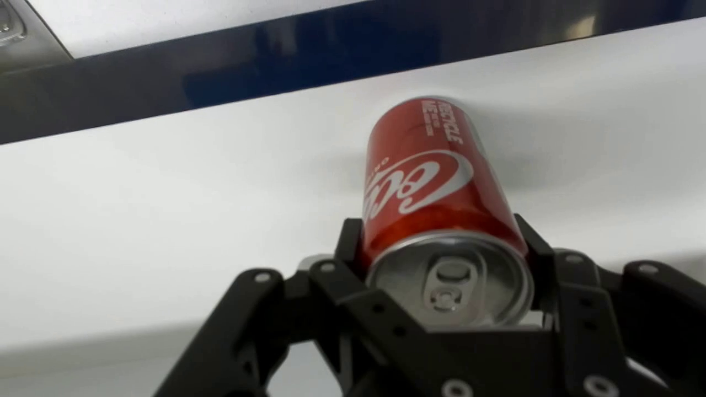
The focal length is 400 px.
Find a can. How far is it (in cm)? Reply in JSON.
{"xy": [442, 247], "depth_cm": 12.6}
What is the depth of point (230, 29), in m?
0.235
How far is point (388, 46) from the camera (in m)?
0.200
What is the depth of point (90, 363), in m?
0.435
